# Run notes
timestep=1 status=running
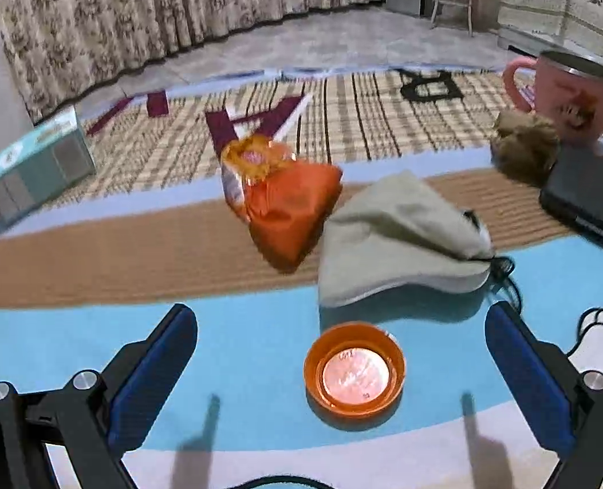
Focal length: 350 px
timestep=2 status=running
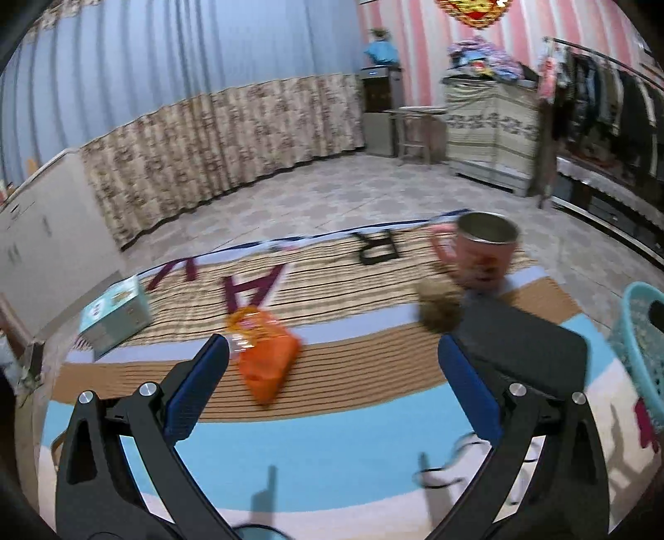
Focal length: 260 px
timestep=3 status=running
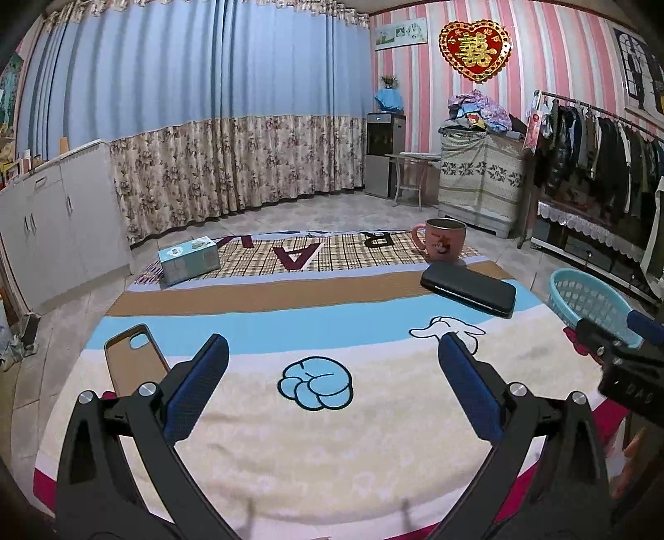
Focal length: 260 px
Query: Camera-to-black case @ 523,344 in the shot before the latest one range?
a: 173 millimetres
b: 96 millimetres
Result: a
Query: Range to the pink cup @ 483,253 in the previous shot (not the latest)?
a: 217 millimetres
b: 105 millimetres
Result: a
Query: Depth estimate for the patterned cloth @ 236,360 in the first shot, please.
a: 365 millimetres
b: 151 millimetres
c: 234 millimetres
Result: b
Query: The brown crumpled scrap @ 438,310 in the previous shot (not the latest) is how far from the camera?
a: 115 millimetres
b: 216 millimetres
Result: b
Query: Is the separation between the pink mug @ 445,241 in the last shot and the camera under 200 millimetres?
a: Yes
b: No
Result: b
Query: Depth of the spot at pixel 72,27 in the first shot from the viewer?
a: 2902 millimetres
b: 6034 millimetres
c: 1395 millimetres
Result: c
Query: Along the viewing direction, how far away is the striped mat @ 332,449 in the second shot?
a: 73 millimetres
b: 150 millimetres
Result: b
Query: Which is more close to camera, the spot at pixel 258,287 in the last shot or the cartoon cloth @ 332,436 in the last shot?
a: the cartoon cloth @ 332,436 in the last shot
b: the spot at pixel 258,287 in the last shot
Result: a
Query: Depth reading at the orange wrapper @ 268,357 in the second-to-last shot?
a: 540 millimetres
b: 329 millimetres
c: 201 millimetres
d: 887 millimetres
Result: c
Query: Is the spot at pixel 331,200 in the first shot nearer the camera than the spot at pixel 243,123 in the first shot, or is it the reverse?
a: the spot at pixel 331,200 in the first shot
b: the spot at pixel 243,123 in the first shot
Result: a
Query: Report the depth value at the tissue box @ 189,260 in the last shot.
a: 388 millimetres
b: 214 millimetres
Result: a
